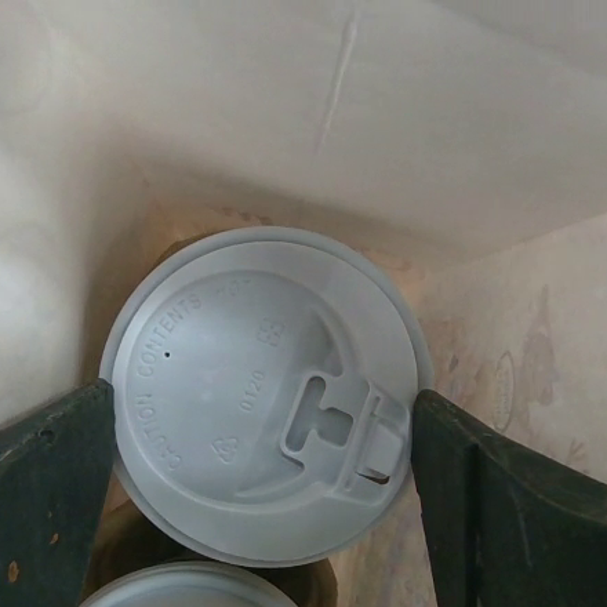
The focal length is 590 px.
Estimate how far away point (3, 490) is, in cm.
9.0
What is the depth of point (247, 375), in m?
0.14
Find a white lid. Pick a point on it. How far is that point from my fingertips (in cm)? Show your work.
Where the fingertips would meet: pixel (261, 399), depth ≈ 14.9 cm
White lid: pixel (264, 366), depth ≈ 14.6 cm
Forward = object depth − fingertip depth = 14.6 − 14.9 = -0.3 cm
Right of the fingertips ≈ 0.1 cm
Down from the fingertips ≈ -0.9 cm
Distance = √(forward² + right² + down²) = √((-0.3)² + 0.1² + (-0.9)²) = 1.0 cm
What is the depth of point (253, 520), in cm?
14.0
